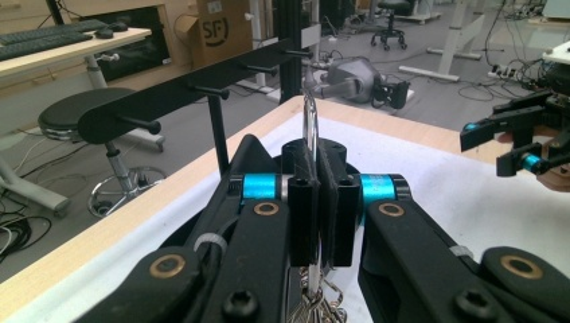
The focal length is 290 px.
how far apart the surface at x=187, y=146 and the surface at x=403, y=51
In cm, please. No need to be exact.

247

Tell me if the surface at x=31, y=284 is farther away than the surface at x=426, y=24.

No.

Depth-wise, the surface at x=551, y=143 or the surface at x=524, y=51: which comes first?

surface at x=551, y=143

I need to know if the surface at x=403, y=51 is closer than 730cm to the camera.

Yes.

